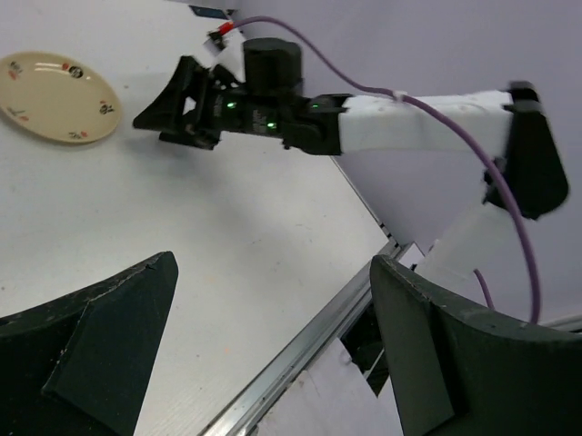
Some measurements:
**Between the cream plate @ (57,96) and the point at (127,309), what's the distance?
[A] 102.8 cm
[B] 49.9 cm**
[B]

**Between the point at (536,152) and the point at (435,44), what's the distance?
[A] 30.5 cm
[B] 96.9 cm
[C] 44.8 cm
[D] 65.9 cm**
[C]

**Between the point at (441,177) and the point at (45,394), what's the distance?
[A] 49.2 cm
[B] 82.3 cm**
[B]

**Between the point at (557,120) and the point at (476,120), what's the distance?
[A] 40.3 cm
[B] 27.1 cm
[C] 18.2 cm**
[A]

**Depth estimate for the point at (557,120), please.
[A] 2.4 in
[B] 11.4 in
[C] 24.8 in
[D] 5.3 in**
[C]

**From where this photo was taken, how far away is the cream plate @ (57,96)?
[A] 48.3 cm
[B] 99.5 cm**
[A]

